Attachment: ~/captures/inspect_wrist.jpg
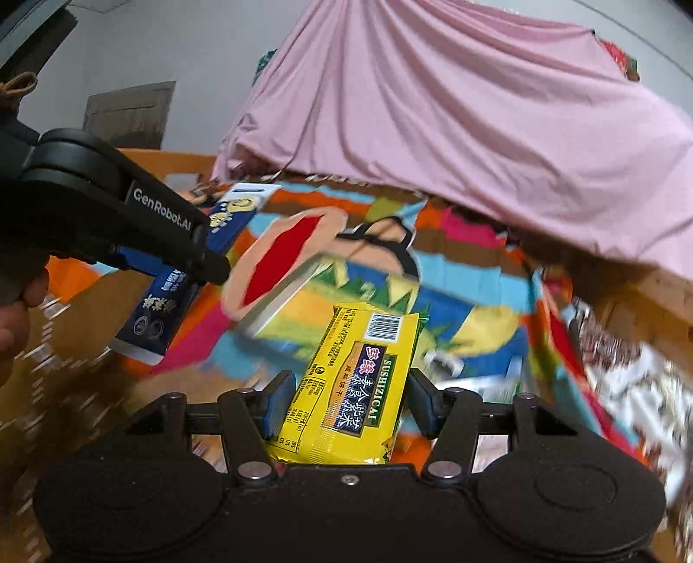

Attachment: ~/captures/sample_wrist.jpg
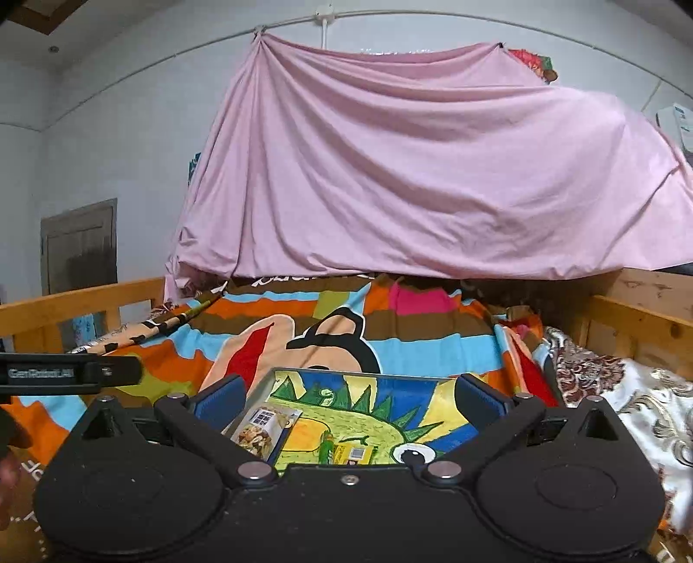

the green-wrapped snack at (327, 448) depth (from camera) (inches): 15.3
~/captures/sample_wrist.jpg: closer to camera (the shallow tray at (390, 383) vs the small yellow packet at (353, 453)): small yellow packet
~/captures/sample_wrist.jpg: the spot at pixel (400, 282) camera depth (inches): 27.8
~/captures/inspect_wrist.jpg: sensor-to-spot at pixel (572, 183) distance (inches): 21.4
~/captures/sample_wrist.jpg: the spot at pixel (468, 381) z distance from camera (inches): 4.6
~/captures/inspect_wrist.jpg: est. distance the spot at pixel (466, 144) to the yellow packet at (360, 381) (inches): 28.8
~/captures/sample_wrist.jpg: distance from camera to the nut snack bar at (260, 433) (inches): 14.6
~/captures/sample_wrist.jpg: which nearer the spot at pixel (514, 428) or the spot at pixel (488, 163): spot at pixel (514, 428)
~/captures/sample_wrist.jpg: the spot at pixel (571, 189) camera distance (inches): 21.7
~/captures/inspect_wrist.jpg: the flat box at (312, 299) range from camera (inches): 18.8
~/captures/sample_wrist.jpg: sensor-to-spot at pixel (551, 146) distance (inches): 22.1
